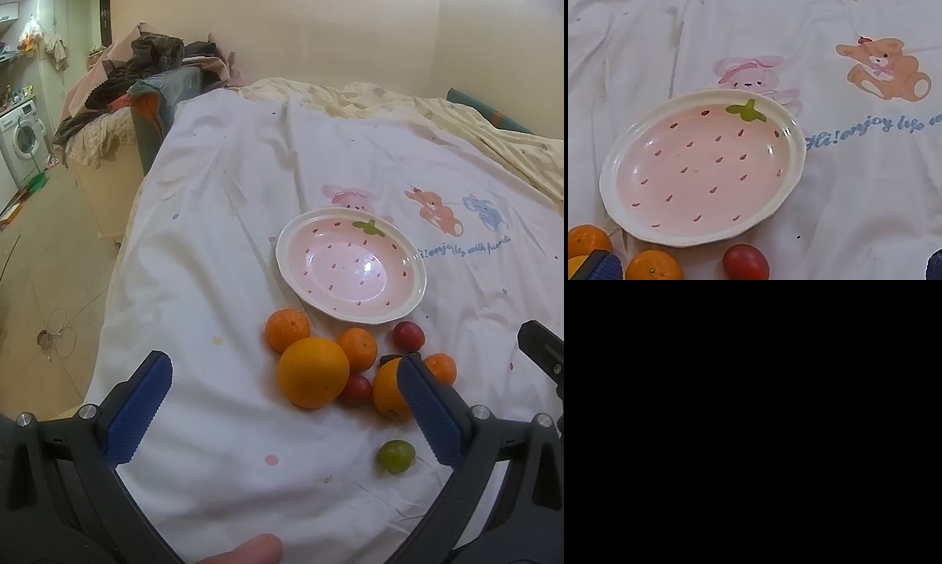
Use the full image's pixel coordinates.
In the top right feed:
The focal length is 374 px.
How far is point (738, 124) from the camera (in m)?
0.40
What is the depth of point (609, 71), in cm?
49.2
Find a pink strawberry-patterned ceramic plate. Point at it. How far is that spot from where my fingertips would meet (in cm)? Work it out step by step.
Where the fingertips would meet: at (778, 250), depth ~ 12.9 cm
Pink strawberry-patterned ceramic plate: at (702, 172), depth ~ 36.5 cm
Ahead = object depth - fingertip depth = 36.5 - 12.9 = 23.6 cm
Right of the fingertips ~ -7.3 cm
Down from the fingertips ~ -1.2 cm
Straight-line distance = sqrt(ahead**2 + right**2 + down**2) = sqrt(23.6**2 + (-7.3)**2 + (-1.2)**2) = 24.7 cm
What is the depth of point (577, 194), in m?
0.34
